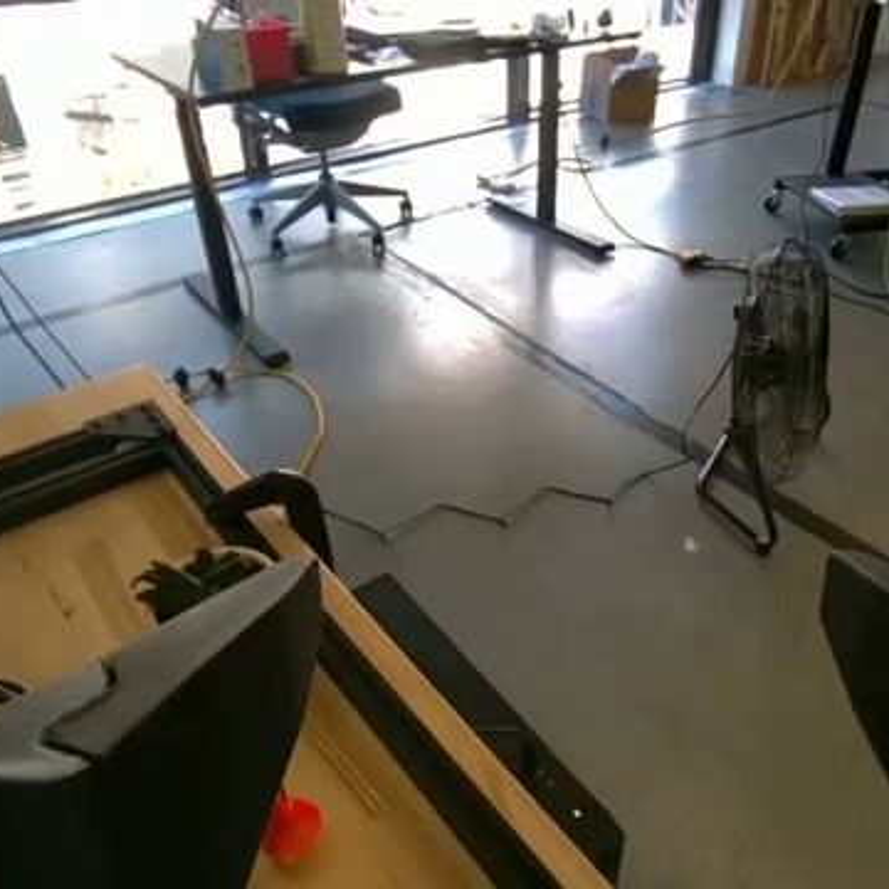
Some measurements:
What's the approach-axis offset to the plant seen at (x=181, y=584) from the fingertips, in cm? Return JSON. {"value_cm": 29.6}
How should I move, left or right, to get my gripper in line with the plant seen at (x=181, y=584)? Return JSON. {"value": "left"}
